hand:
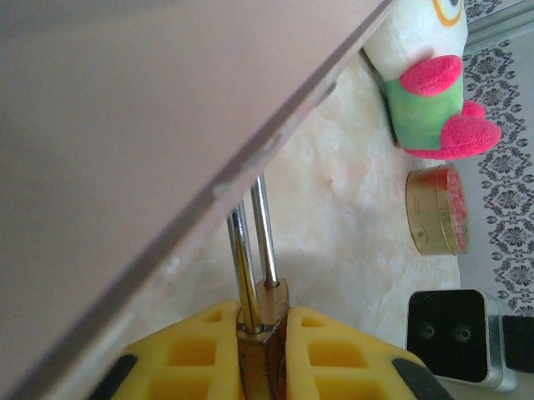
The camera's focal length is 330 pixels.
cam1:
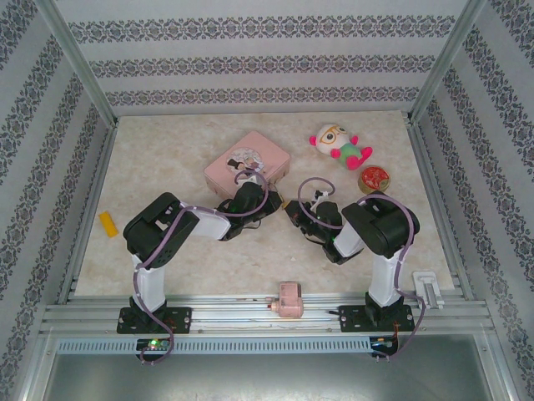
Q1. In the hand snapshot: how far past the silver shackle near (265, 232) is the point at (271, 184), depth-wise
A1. roughly 3.2 inches

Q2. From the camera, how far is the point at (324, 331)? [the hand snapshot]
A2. roughly 2.9 inches

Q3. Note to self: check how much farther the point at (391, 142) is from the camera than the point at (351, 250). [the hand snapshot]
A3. roughly 3.8 inches

